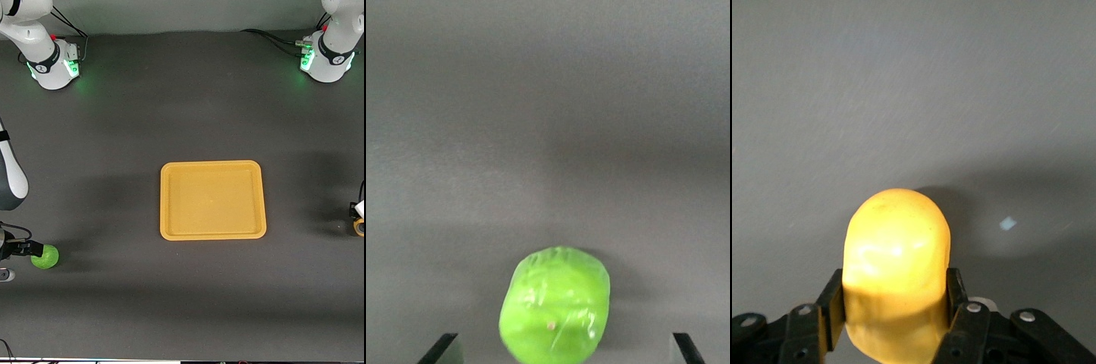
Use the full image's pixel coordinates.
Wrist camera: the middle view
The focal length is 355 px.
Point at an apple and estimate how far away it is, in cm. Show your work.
Position in the image: (555, 309)
Edge pixels: (507, 293), (605, 326)
Apparent span = sqrt((605 - 507)^2 + (326 - 293)^2) = 103 px
Physical span ≈ 6.1 cm
Distance = focal length * physical span / apparent span = 355 * 6.1 / 103 = 21.0 cm
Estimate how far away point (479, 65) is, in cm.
25.3
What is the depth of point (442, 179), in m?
0.259
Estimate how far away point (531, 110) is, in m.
0.255
